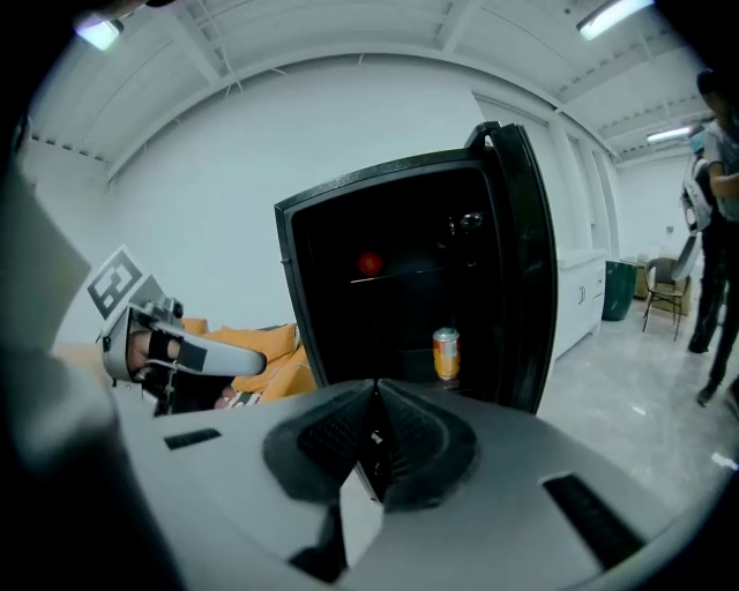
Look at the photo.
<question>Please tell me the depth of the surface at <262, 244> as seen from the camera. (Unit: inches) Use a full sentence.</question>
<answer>Measured from the camera, the surface at <262, 244> is 37.1 in away.</answer>
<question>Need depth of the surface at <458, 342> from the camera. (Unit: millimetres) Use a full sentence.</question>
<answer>The surface at <458, 342> sits 368 mm from the camera.</answer>
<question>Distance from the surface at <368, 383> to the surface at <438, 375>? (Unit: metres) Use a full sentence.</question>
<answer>The actual distance between the surface at <438, 375> and the surface at <368, 383> is close to 0.383 m.</answer>
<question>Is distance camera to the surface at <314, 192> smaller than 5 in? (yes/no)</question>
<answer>No</answer>
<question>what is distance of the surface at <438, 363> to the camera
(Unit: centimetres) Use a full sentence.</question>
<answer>The depth of the surface at <438, 363> is 39.4 cm.</answer>
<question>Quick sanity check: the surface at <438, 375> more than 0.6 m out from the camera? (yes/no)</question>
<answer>No</answer>
